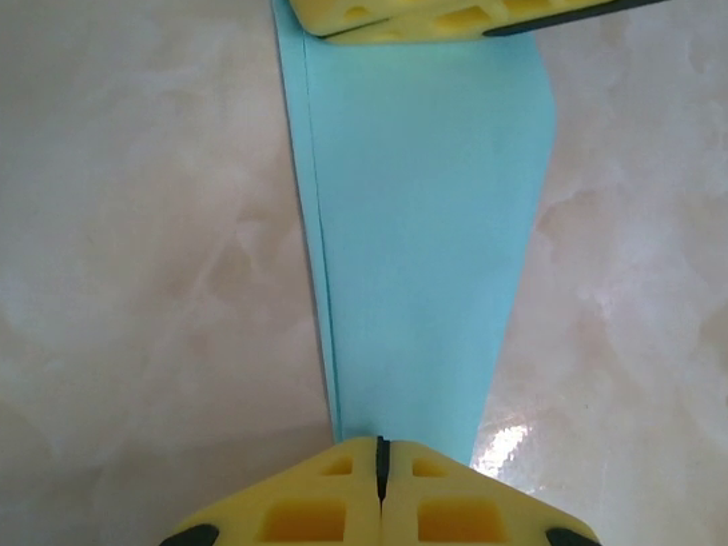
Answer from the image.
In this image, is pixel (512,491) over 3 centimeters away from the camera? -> Yes.
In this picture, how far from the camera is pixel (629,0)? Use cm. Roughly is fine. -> Depth: 10 centimeters.
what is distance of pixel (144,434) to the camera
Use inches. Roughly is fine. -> Close to 3 inches.
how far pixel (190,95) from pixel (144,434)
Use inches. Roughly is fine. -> Approximately 2 inches.
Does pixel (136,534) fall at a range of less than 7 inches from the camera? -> Yes.
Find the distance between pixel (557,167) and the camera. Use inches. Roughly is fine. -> About 5 inches.
